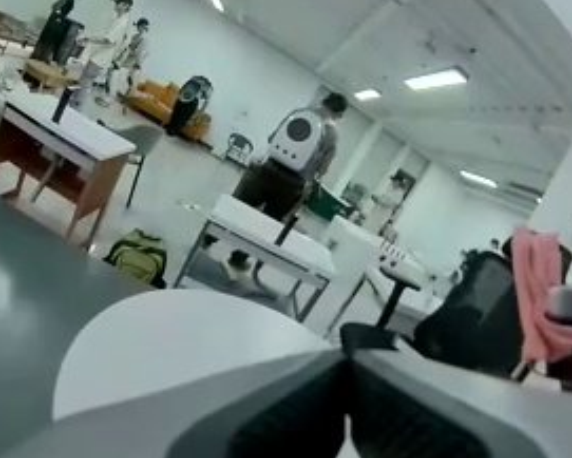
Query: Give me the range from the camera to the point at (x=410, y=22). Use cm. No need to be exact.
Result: Its depth is about 268 cm.
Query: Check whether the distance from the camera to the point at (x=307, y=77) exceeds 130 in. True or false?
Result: True
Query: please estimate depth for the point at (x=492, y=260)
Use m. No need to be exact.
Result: Maybe 1.33 m.
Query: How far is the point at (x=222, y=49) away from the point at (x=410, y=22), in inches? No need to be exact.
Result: It comes to 131 in.
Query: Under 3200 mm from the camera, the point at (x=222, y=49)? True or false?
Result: False
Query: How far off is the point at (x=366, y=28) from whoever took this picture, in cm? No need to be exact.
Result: Somewhere near 311 cm.
